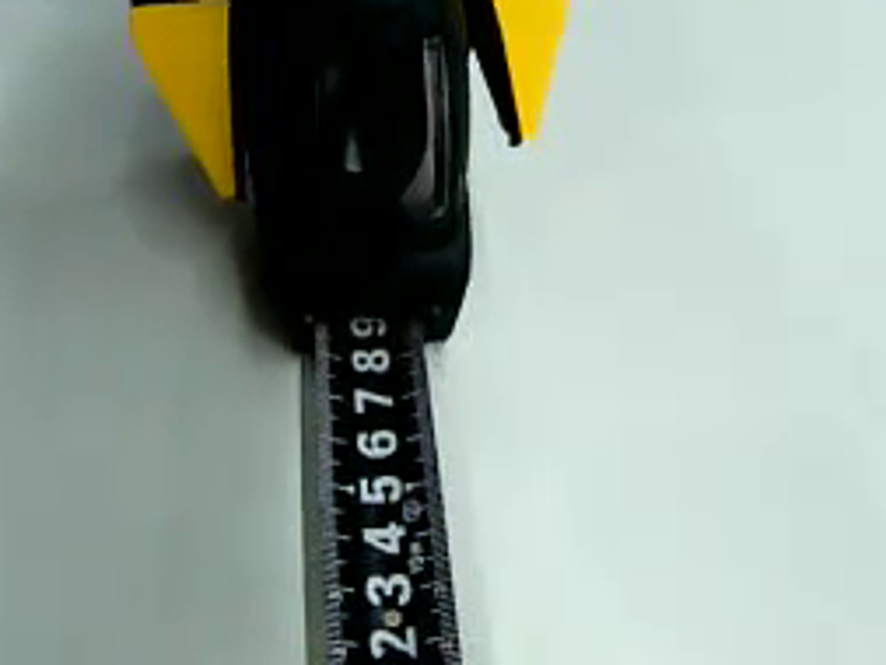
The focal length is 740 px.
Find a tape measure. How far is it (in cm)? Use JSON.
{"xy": [390, 656], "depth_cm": 11.4}
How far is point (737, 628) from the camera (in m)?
0.128
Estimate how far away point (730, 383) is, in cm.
15.9
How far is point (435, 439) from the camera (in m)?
0.155
